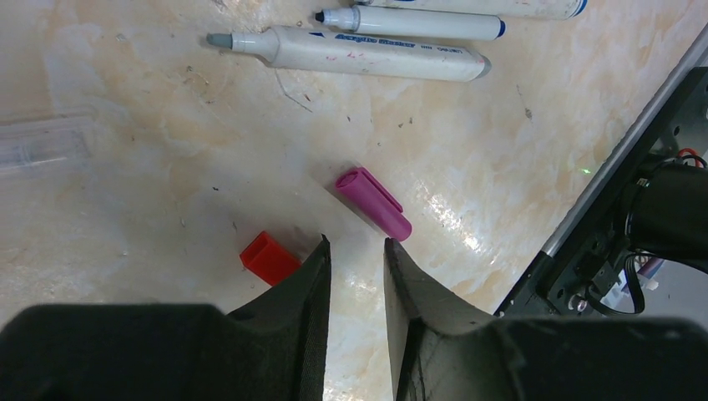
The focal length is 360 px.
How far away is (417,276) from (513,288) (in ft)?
0.533

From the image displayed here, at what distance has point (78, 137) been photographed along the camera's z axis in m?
0.101

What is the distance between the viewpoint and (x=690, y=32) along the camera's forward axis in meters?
0.241

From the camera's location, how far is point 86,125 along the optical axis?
0.334 feet

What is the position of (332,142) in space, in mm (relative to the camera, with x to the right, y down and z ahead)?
(-11, -23, 141)

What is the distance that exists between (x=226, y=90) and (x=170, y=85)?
16 millimetres

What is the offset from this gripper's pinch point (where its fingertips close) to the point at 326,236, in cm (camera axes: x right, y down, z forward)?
(-1.4, -0.4, 0.3)

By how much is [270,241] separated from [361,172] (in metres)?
0.043

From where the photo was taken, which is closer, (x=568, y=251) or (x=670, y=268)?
(x=568, y=251)

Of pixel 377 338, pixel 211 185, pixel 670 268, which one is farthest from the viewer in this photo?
pixel 670 268

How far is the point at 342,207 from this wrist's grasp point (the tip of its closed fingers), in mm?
18

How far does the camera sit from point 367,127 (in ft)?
0.479

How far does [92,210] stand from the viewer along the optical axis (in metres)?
0.109

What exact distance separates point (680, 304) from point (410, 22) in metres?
0.440

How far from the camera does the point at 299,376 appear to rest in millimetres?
70

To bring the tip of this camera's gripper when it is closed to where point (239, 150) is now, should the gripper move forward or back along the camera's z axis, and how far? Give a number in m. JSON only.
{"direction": "back", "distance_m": 0.025}

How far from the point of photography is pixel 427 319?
7.1cm

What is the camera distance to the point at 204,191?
0.404ft

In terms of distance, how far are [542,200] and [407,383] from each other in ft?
0.587

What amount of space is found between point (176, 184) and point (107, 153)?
0.82 inches

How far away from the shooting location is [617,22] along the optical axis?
0.201 meters

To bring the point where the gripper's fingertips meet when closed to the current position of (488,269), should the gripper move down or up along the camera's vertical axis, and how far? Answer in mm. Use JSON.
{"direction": "down", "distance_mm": 21}

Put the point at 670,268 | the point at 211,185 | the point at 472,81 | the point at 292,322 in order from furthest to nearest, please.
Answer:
1. the point at 670,268
2. the point at 472,81
3. the point at 211,185
4. the point at 292,322

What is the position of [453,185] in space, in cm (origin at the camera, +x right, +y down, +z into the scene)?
(4.6, -0.7, 17.9)

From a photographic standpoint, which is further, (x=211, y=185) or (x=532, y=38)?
(x=532, y=38)

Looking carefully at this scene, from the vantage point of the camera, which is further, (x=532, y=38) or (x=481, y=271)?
(x=481, y=271)

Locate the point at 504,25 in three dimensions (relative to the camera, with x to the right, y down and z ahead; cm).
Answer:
(6.2, -7.5, 15.3)
